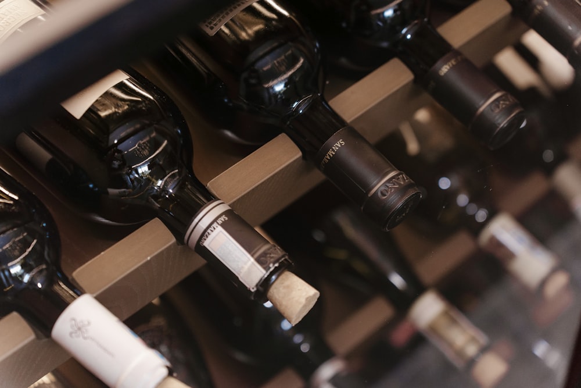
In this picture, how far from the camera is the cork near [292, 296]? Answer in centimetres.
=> 49 cm.
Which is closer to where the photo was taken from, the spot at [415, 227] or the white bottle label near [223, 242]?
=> The white bottle label near [223, 242].
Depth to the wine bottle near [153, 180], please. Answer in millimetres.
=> 537 mm.
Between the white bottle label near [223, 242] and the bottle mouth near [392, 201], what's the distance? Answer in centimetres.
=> 10 cm.
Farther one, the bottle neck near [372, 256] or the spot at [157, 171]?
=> The bottle neck near [372, 256].
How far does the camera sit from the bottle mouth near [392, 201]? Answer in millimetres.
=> 516 mm.
